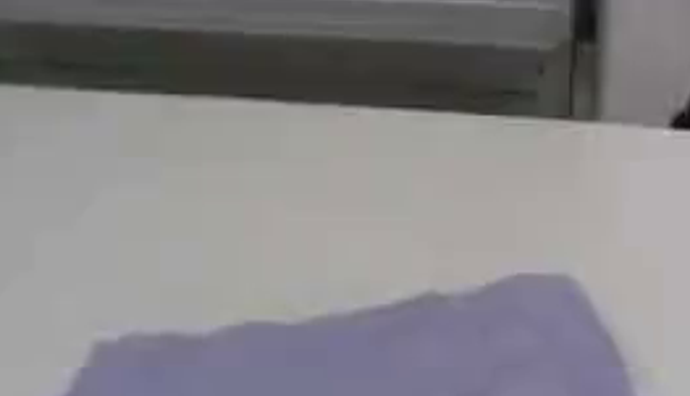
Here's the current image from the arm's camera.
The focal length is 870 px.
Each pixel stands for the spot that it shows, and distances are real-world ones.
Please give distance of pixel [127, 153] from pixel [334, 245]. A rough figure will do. My estimate is 13 cm.
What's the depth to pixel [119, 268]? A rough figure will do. Approximately 33 cm.
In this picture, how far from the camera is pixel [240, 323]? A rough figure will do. I'd estimate 29 cm.
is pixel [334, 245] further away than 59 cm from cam No
